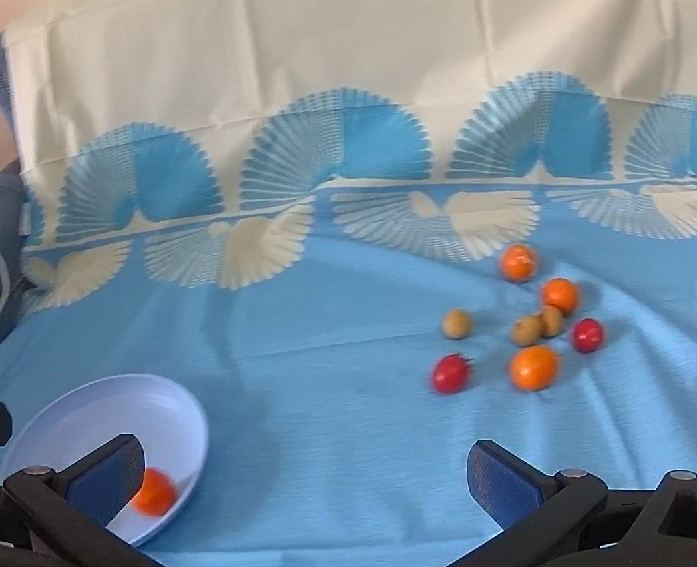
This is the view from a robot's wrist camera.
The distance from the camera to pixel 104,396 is 41.2 centimetres.
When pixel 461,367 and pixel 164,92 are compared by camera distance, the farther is pixel 164,92.
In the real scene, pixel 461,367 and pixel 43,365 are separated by 44.1 centimetres, point to point.
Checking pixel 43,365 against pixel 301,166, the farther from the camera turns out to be pixel 301,166.
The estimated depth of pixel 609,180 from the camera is 64.2 centimetres.
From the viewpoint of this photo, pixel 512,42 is 58.8 centimetres away.
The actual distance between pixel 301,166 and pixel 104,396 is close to 38.7 centimetres.
